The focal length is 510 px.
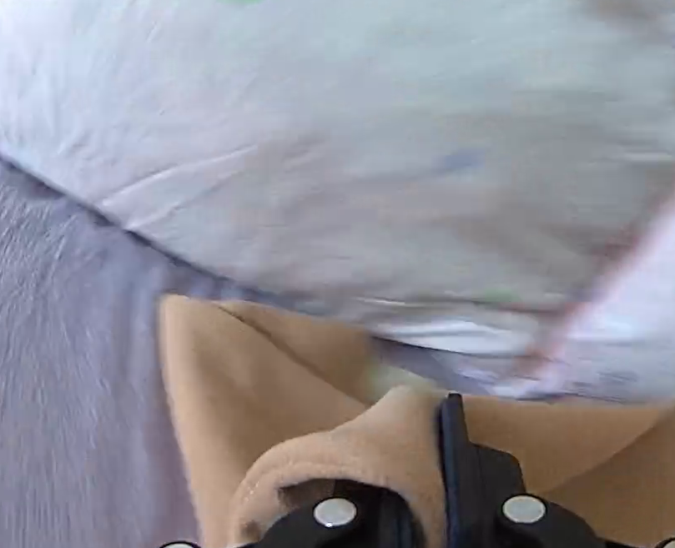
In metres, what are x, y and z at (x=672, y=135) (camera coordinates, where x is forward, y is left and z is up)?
(0.303, -0.236, 0.104)

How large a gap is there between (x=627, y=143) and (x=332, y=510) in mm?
303

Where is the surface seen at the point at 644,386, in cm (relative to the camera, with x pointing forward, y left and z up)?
(39.0, -26.9, -10.1)

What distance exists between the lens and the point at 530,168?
10.13 inches

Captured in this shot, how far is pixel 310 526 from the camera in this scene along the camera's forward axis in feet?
0.238

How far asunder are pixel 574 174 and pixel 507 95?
8.1 centimetres

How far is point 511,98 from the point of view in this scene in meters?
0.228

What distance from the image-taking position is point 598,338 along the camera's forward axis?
393mm

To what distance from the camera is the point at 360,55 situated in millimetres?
195

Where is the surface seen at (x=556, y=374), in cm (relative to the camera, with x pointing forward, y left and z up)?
(40.1, -18.3, -8.6)

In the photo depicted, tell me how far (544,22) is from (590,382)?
12.02 inches

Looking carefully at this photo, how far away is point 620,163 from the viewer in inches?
11.48

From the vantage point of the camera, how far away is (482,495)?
8.0 cm

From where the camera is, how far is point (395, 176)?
23.5 centimetres

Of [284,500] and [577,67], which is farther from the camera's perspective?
[577,67]

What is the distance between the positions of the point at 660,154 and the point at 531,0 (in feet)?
0.593

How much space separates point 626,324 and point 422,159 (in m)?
0.270

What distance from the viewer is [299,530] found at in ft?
0.235

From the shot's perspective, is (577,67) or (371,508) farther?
(577,67)

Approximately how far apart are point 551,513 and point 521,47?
211 millimetres
